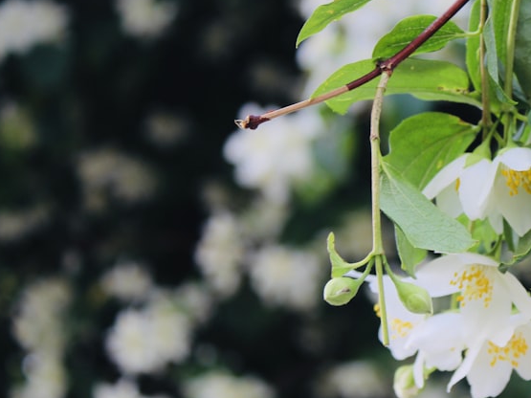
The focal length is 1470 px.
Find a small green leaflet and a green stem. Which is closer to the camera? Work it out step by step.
Small green leaflet: pixel (401, 82), depth ≈ 44.1 cm
Green stem: pixel (376, 199), depth ≈ 38.7 cm
Depths: 38.7 < 44.1
Answer: green stem
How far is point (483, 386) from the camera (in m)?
0.449
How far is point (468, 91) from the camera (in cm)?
44.4
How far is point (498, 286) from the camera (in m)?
0.430
